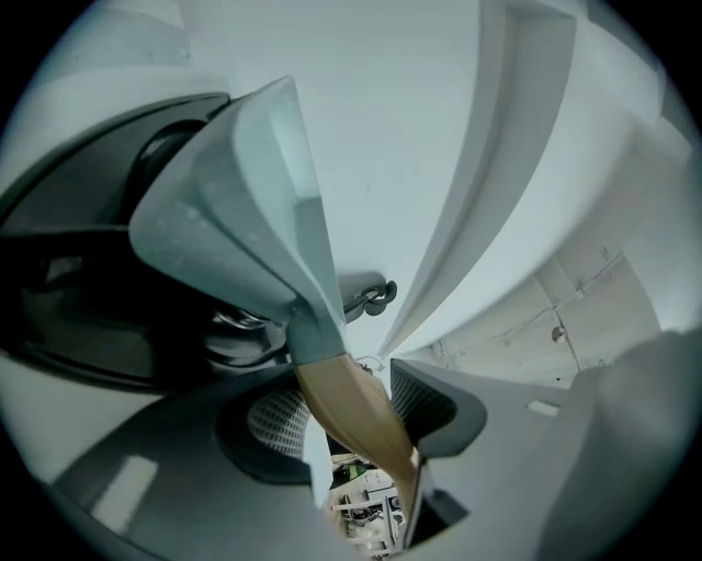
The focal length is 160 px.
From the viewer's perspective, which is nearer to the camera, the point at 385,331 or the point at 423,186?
the point at 423,186

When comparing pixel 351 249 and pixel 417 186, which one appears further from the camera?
pixel 351 249

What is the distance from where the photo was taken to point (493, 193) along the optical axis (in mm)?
417

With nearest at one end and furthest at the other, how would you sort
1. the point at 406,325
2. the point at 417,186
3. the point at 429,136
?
the point at 429,136 < the point at 417,186 < the point at 406,325

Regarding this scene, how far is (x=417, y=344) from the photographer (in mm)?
2933

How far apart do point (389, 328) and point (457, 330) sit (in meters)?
2.200

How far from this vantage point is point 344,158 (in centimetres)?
32.6

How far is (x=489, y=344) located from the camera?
217.2cm

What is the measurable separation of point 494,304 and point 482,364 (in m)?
1.336

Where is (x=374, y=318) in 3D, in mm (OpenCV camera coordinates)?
(198, 309, 1307)

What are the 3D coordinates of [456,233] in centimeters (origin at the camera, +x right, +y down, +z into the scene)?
(47.8, -20.8, 65.2)

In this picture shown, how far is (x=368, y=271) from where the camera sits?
0.731m

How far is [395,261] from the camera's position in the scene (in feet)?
2.362

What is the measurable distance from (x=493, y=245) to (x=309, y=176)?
677mm

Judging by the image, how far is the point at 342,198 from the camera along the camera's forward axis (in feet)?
1.359

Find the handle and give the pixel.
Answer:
(329, 377)

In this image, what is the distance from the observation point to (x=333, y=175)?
356 mm

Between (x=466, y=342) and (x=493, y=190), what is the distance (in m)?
3.321
